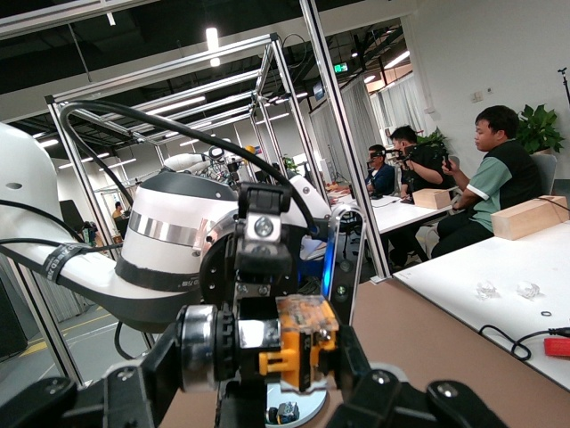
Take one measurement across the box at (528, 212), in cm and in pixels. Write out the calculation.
Real size ≈ 11.5 cm
Endpoints: (525, 202), (535, 231)
Apparent size = sqrt((535 - 525)^2 + (231 - 202)^2) = 31 px
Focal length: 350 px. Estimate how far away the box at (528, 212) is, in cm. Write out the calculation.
Depth = focal length * real size / apparent size = 350 * 11.5 / 31 = 129.8 cm
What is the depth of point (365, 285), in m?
1.31
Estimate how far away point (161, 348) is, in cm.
13.2
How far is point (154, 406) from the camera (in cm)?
11.6
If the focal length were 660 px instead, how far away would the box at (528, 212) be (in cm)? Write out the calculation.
Depth = focal length * real size / apparent size = 660 * 11.5 / 31 = 244.8 cm
